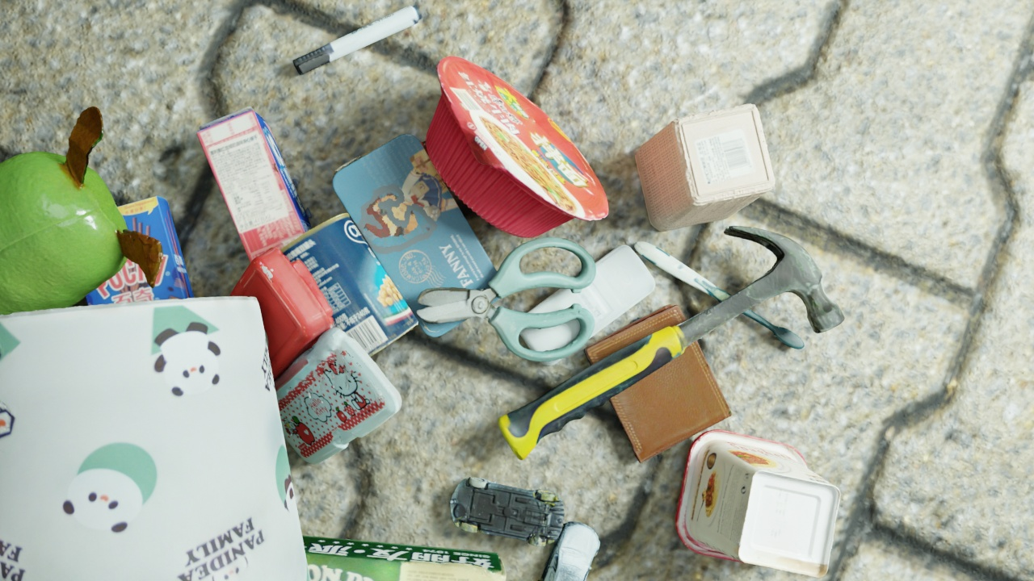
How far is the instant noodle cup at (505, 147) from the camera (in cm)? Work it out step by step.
Opposite edges: (442, 59), (602, 219)
Real size ≈ 19.7 cm
Size in pixels = sqrt((602 - 442)^2 + (219 - 59)^2) = 226 px
Focal length ≈ 740 px
Distance = focal length * real size / size in pixels = 740 * 19.7 / 226 = 64.5 cm
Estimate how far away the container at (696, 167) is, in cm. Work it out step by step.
Opposite edges: (640, 182), (769, 153)
Real size ≈ 12.1 cm
Size in pixels = sqrt((769 - 640)^2 + (182 - 153)^2) = 132 px
Distance = focal length * real size / size in pixels = 740 * 12.1 / 132 = 67.8 cm
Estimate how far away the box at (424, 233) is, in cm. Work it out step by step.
Opposite edges: (388, 141), (476, 289)
Real size ≈ 15.4 cm
Size in pixels = sqrt((476 - 388)^2 + (289 - 141)^2) = 172 px
Distance = focal length * real size / size in pixels = 740 * 15.4 / 172 = 66.3 cm
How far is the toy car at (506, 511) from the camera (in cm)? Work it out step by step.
Opposite edges: (450, 499), (564, 523)
Real size ≈ 10.7 cm
Size in pixels = sqrt((564 - 450)^2 + (523 - 499)^2) = 116 px
Distance = focal length * real size / size in pixels = 740 * 10.7 / 116 = 68.3 cm
